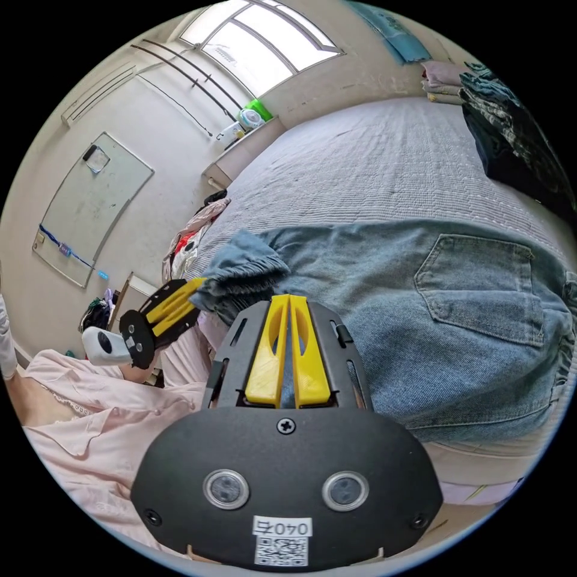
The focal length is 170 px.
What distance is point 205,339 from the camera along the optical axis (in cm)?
53.3

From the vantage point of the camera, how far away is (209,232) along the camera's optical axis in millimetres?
729

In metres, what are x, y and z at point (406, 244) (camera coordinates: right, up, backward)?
(0.126, 0.054, -0.153)

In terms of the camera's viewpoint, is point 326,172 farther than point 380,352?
Yes

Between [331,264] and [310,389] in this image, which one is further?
[331,264]

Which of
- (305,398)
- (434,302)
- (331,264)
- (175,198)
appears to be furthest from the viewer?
(175,198)

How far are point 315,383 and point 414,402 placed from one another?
97mm

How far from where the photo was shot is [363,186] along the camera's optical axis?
29.7cm

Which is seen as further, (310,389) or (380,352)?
(380,352)

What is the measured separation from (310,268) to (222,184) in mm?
1581

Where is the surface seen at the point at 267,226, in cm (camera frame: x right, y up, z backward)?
(-5.8, 17.6, -41.7)

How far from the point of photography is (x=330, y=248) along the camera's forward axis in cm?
24.1

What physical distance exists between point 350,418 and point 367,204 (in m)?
0.33

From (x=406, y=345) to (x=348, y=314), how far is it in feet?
0.25

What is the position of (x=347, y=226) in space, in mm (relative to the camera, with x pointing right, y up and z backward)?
(82, 97, -225)

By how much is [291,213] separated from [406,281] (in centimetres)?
32.3

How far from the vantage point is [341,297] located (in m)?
0.20

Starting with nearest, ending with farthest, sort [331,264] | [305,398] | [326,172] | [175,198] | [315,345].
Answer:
1. [305,398]
2. [315,345]
3. [331,264]
4. [326,172]
5. [175,198]

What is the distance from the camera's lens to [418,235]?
0.472ft

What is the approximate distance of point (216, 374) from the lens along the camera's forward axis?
6.5 centimetres

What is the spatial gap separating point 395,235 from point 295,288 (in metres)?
0.15

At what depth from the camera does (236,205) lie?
0.71m

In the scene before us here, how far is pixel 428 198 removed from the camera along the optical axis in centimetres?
19.7
